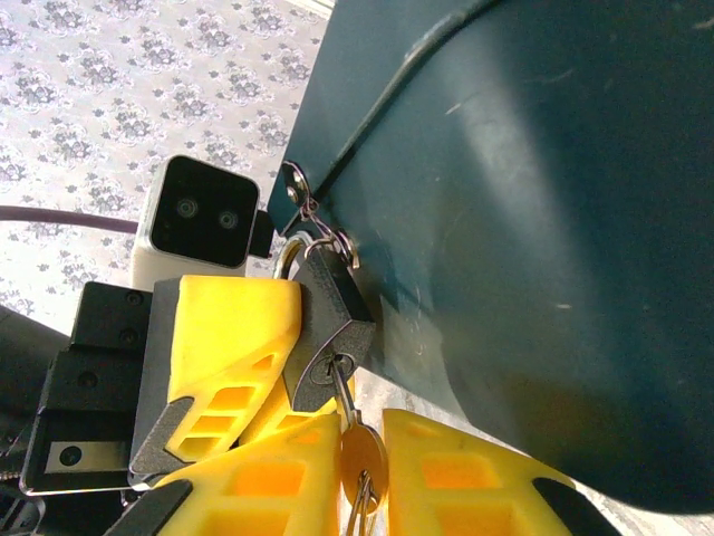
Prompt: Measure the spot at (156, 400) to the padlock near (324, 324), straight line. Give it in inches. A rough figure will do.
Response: 2 inches

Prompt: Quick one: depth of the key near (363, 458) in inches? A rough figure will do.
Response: 3 inches

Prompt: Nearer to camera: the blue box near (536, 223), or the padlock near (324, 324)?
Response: the blue box

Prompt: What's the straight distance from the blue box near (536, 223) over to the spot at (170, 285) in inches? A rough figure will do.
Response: 4 inches

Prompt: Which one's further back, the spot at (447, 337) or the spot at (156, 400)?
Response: the spot at (156, 400)

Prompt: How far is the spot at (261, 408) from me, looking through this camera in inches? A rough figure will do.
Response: 5 inches

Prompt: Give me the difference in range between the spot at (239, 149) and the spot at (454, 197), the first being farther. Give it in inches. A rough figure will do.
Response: 24 inches

